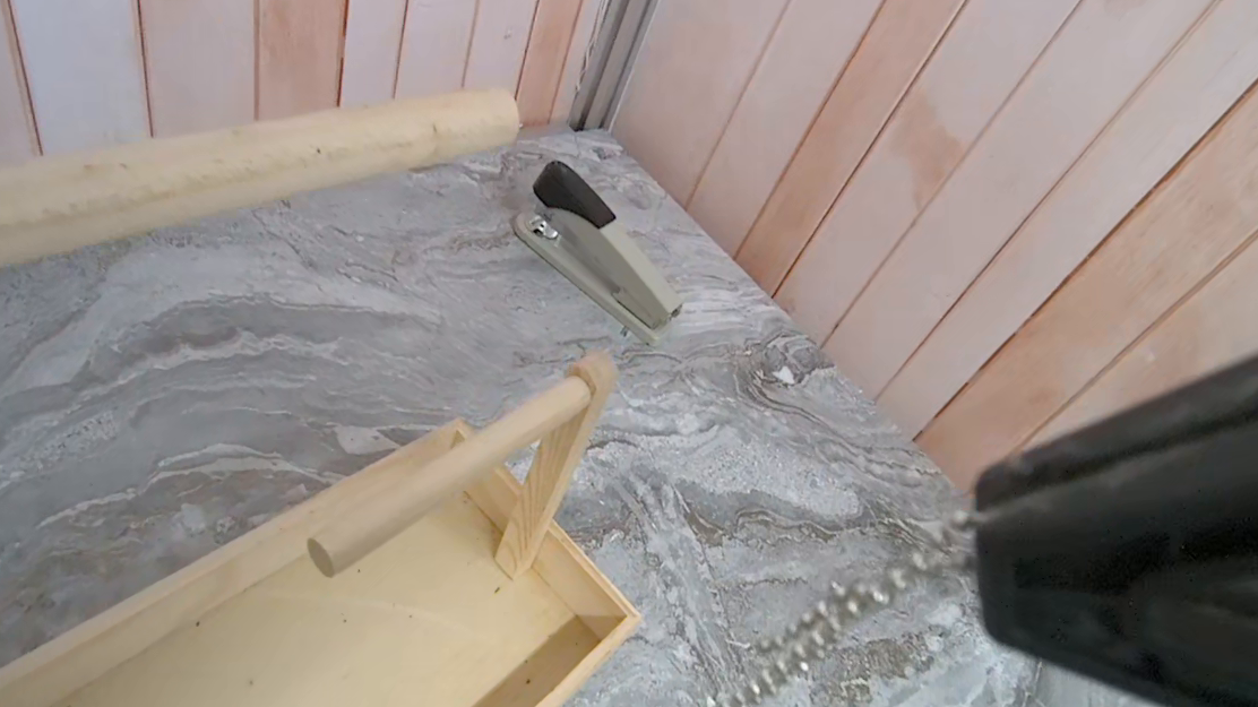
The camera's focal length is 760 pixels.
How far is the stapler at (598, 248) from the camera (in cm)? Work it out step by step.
True size ≈ 13.8 cm
Edges: (534, 194), (675, 313)
Size in the image = sqrt((675 - 534)^2 + (313 - 194)^2) = 185 px
Depth = focal length * true size / size in the image = 760 * 13.8 / 185 = 56.7 cm
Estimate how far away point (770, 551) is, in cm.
51.7
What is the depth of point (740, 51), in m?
0.675
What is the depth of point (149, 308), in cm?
43.6
